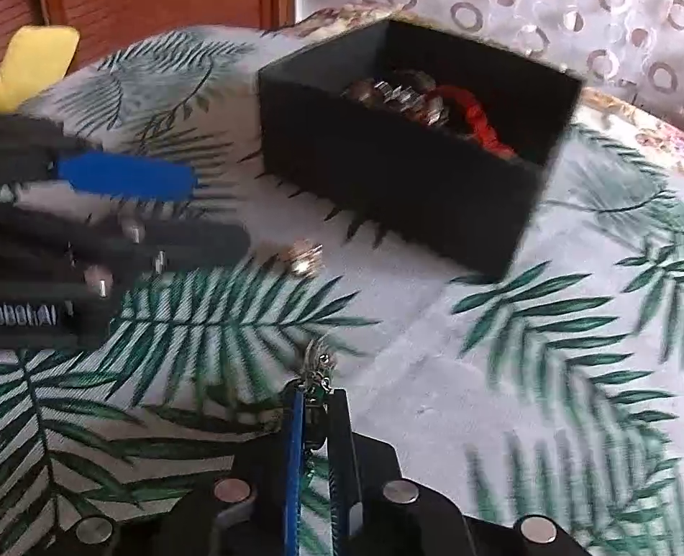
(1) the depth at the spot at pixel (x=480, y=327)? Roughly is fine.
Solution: 161 mm
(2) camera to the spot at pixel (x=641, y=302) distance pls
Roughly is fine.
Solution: 174 mm
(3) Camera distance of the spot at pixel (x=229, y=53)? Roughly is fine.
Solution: 342 mm
